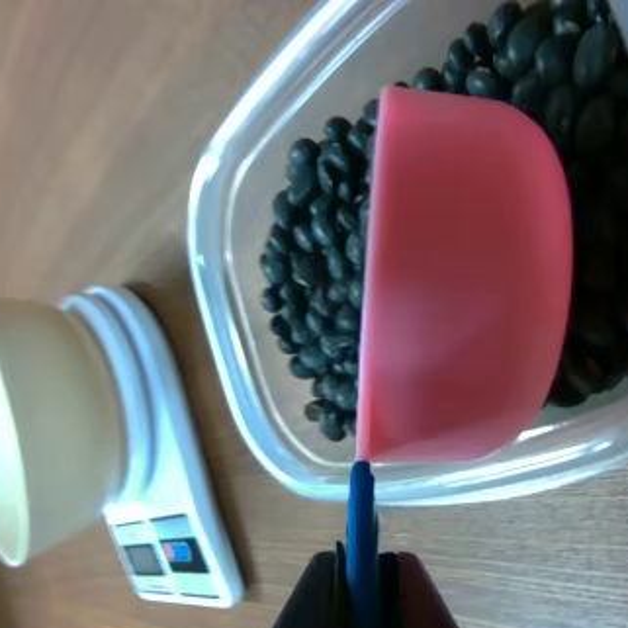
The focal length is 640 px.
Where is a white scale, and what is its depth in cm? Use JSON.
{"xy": [165, 521], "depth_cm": 40.2}
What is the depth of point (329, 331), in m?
0.195
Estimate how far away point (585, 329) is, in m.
0.136
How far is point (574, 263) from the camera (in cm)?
13.9
